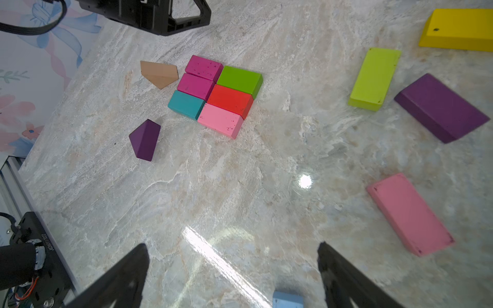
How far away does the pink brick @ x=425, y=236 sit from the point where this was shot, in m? 0.143 meters
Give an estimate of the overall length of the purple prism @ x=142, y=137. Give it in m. 0.057 meters
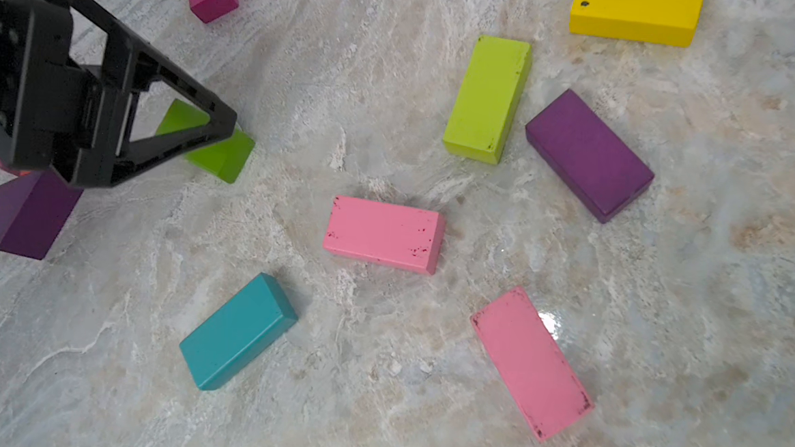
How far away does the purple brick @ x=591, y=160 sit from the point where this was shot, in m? 0.220 meters
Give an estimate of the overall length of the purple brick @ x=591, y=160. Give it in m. 0.060 meters
